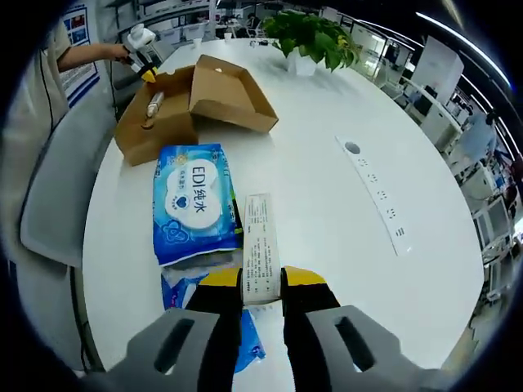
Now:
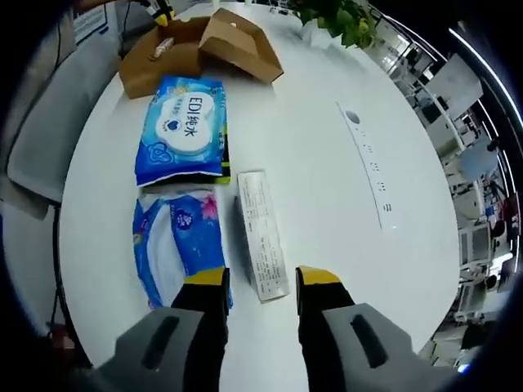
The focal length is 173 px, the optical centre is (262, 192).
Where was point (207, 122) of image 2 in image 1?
[214, 192]
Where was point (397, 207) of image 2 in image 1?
[410, 228]
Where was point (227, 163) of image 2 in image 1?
[240, 229]
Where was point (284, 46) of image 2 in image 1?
[271, 82]
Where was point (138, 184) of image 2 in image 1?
[160, 263]
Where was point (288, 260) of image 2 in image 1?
hidden
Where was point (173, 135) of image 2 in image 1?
[184, 212]
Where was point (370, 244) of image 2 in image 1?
[388, 273]
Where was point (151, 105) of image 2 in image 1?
[155, 179]
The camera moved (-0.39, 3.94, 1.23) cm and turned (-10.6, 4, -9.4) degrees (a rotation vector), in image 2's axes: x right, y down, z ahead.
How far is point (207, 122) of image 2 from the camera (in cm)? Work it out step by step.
Same point in image 1: (214, 192)
Lens distortion: too large to triangulate
Depth ≈ 19.5 cm
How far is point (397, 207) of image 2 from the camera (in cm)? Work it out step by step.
Same point in image 1: (410, 228)
Lens distortion: too large to triangulate
Depth ≈ 26.9 cm
